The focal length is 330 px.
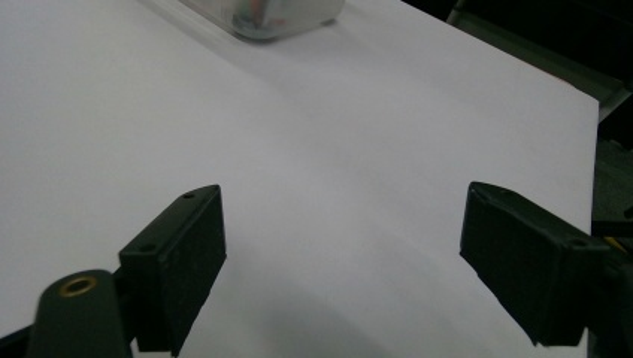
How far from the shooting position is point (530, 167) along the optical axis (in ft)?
0.771

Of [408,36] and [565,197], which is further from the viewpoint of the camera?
[408,36]

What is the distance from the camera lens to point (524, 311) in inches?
2.87

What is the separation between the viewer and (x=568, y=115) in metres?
0.311

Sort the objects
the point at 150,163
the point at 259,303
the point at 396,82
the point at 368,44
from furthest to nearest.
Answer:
the point at 368,44 > the point at 396,82 > the point at 150,163 > the point at 259,303

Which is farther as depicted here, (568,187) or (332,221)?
(568,187)

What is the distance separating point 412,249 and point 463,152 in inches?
4.01

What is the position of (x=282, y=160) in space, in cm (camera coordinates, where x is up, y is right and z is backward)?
(1.0, -1.8, -17.9)

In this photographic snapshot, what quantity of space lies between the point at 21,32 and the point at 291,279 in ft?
0.737

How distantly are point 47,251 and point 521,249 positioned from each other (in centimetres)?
15.2

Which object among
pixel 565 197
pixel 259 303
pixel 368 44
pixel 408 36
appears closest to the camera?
pixel 259 303

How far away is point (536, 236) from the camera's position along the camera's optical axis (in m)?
0.070

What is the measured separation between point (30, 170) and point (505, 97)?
1.146ft

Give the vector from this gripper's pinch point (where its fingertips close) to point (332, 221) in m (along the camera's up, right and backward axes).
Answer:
(-0.014, -0.001, -0.047)

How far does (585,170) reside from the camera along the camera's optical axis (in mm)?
251

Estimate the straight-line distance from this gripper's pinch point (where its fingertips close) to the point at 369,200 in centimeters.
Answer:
6.6

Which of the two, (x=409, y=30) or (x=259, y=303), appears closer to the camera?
(x=259, y=303)

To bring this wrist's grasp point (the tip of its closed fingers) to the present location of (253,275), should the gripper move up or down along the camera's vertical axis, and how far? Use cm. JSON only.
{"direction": "down", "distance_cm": 3.2}

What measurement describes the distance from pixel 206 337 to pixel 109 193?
0.076 metres

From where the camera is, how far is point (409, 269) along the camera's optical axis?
0.152 meters

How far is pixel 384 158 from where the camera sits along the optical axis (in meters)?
0.202

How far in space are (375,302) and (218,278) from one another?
6.5 cm

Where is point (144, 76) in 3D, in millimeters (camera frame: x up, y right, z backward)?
(63, -105, -198)

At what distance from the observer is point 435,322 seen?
0.450ft

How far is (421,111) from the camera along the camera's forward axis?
251mm

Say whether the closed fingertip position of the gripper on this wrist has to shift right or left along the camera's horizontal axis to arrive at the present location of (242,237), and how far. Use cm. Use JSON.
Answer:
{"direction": "left", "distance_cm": 4.1}

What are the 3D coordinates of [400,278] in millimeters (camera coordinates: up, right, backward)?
(-45, 39, -148)
